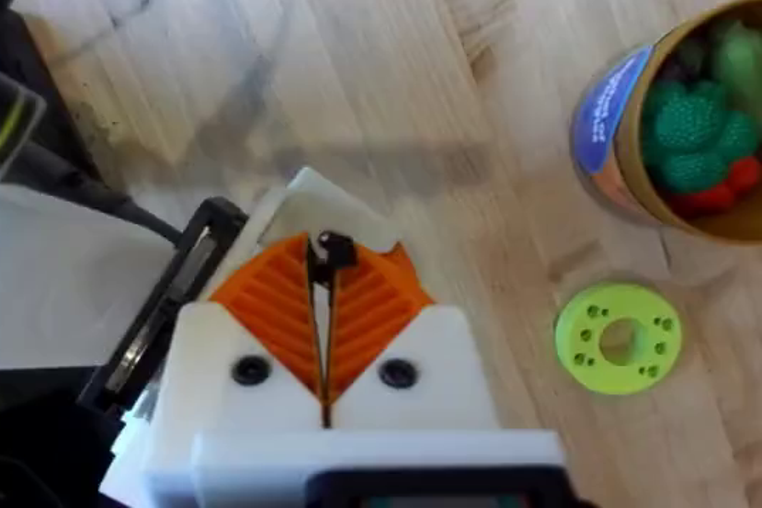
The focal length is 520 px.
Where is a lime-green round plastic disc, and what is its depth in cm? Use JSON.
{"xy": [602, 304], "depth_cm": 39.1}
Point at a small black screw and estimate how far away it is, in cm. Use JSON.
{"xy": [253, 366], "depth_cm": 13.8}
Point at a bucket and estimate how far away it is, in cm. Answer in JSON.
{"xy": [609, 111], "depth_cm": 32.4}
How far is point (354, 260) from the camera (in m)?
0.182
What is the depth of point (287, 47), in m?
0.384
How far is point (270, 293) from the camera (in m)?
0.168
